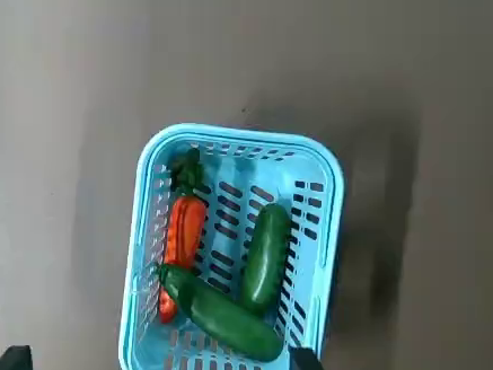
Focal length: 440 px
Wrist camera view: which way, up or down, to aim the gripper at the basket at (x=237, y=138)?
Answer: Up.
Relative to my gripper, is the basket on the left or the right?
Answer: Right.
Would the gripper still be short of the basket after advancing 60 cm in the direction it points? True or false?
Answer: False.
